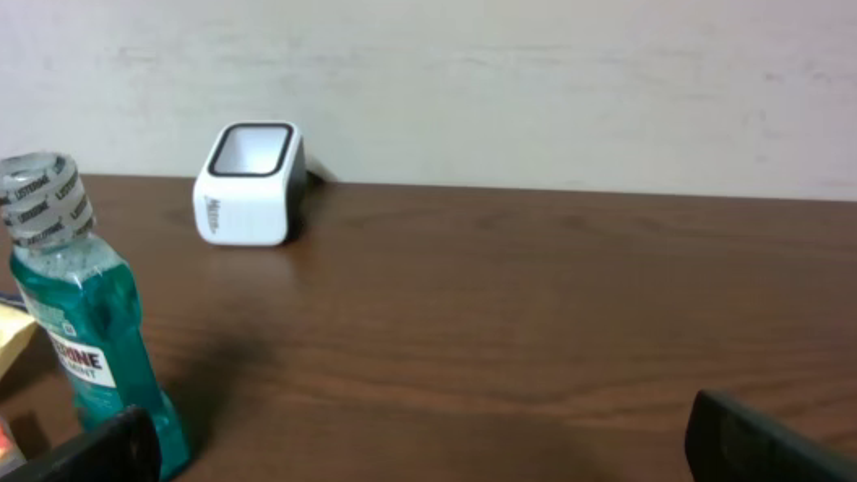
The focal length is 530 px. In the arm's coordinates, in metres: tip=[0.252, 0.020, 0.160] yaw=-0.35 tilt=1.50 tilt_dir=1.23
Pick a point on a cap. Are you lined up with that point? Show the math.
Cap: pixel (34, 179)
Where the gripper would land if lowered straight down: below the image
Offset right in the image ≈ -0.155 m
Offset up in the image ≈ 0.133 m
Image right, in the arm's axes = (cos(yaw), sin(yaw)) = (cos(-0.35), sin(-0.35)) = (0.939, -0.343)
Image up, in the arm's axes = (-sin(yaw), cos(yaw)) = (0.343, 0.939)
Move = offset right · image right + offset up · image up = -0.155 · (0.939, -0.343) + 0.133 · (0.343, 0.939) = (-0.100, 0.178) m
Target = tip + move = (0.252, 0.020) + (-0.100, 0.178) = (0.152, 0.198) m
Distance to move = √((-0.100)² + 0.178²) = 0.204 m
Lined up (within 0.02 m)? 0.204 ≥ 0.02, so no
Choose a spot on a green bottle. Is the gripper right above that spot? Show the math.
Green bottle: pixel (75, 276)
Where the gripper would land if lowered straight down: below the image
Offset right in the image ≈ -0.146 m
Offset up in the image ≈ 0.123 m
Image right, in the arm's axes = (cos(yaw), sin(yaw)) = (cos(-0.35), sin(-0.35)) = (0.939, -0.343)
Image up, in the arm's axes = (-sin(yaw), cos(yaw)) = (0.343, 0.939)
Move = offset right · image right + offset up · image up = -0.146 · (0.939, -0.343) + 0.123 · (0.343, 0.939) = (-0.095, 0.166) m
Target = tip + move = (0.252, 0.020) + (-0.095, 0.166) = (0.157, 0.186) m
Distance to move = √((-0.095)² + 0.166²) = 0.191 m
Lined up (within 0.02 m)? 0.191 ≥ 0.02, so no
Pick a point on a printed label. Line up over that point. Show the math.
Printed label: pixel (81, 357)
Where the gripper would land if lowered straight down: below the image
Offset right in the image ≈ -0.155 m
Offset up in the image ≈ 0.120 m
Image right, in the arm's axes = (cos(yaw), sin(yaw)) = (cos(-0.35), sin(-0.35)) = (0.939, -0.343)
Image up, in the arm's axes = (-sin(yaw), cos(yaw)) = (0.343, 0.939)
Move = offset right · image right + offset up · image up = -0.155 · (0.939, -0.343) + 0.120 · (0.343, 0.939) = (-0.104, 0.166) m
Target = tip + move = (0.252, 0.020) + (-0.104, 0.166) = (0.148, 0.186) m
Distance to move = √((-0.104)² + 0.166²) = 0.196 m
Lined up to begin with (within 0.02 m)? 0.196 ≥ 0.02, so no
